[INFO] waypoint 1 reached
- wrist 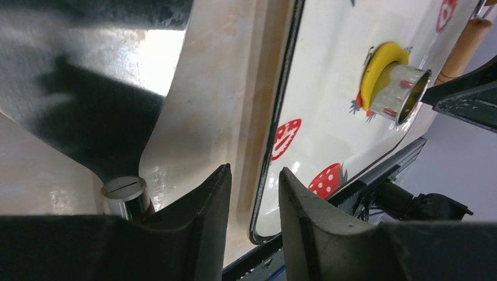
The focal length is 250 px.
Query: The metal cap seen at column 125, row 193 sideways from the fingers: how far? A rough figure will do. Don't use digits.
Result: left five centimetres
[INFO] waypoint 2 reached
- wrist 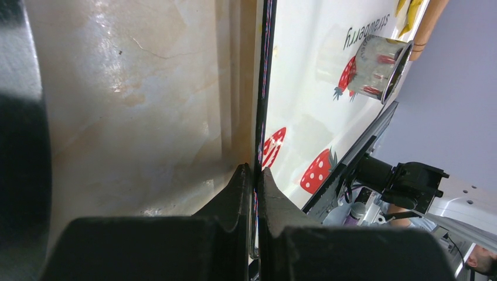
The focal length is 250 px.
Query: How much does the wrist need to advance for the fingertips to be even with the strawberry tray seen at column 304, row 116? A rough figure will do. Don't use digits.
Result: six centimetres
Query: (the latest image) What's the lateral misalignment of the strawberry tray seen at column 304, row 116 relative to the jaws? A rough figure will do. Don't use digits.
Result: right four centimetres
